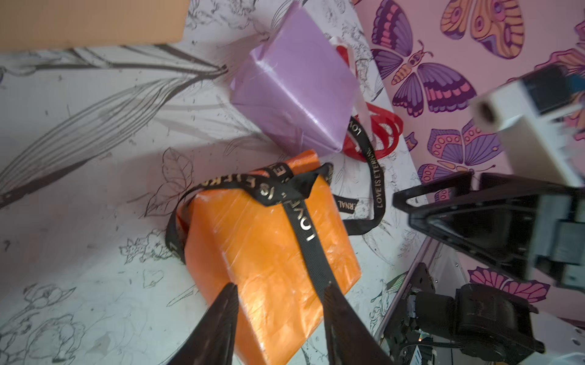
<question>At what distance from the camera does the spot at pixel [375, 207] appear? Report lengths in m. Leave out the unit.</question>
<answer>0.388</answer>
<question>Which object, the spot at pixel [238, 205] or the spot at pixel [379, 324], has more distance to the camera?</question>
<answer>spot at pixel [379, 324]</answer>
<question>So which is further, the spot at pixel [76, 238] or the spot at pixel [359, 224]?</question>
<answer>spot at pixel [359, 224]</answer>
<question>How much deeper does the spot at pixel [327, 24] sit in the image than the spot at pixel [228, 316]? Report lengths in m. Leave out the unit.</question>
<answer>0.371</answer>
